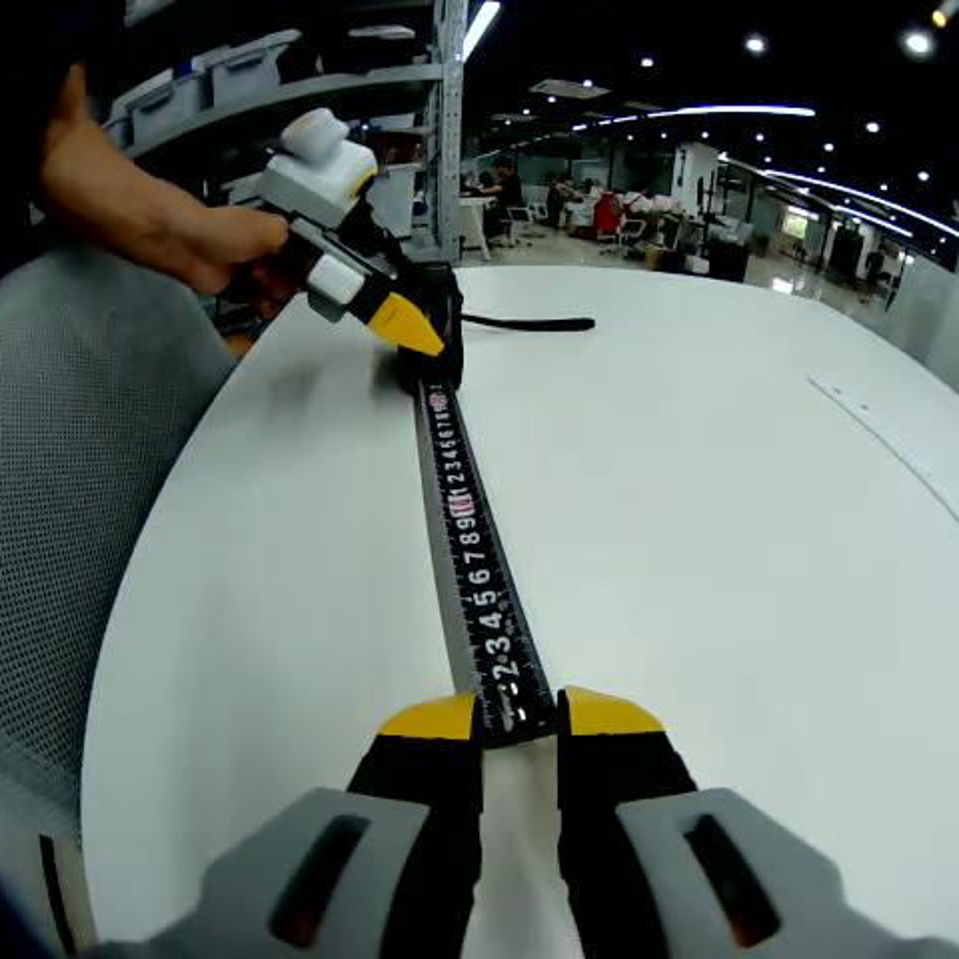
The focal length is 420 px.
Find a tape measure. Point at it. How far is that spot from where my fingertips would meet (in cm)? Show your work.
Where the fingertips would meet: at (539, 686), depth ≈ 12.5 cm
Tape measure: at (492, 654), depth ≈ 13.6 cm
Ahead = object depth - fingertip depth = 13.6 - 12.5 = 1.1 cm
Right of the fingertips ≈ -1.6 cm
Down from the fingertips ≈ -0.7 cm
Distance = √(ahead² + right² + down²) = √(1.1² + (-1.6)² + (-0.7)²) = 2.1 cm
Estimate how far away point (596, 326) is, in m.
0.413
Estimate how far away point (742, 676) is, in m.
0.142
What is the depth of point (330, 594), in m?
0.163
